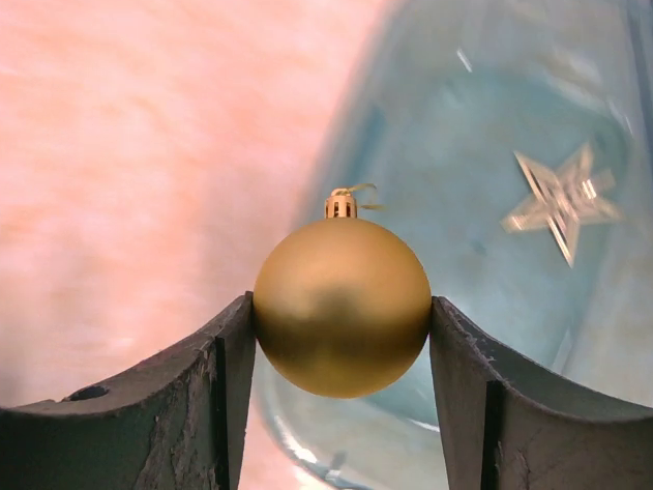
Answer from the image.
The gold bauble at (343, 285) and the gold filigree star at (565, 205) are 0.300m apart.
